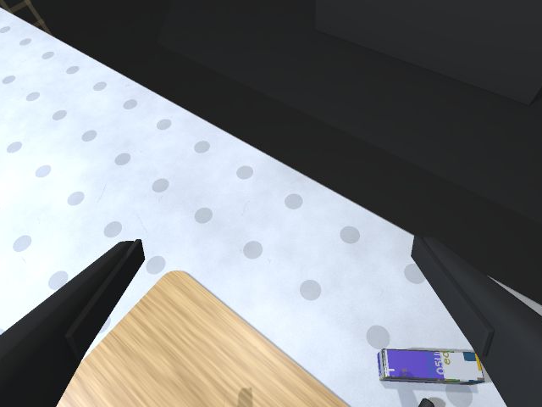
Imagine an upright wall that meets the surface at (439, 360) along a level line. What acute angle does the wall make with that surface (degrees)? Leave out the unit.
90
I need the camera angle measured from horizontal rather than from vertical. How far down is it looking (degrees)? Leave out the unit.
58
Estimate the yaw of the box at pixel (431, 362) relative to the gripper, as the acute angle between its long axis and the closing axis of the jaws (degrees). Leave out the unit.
3
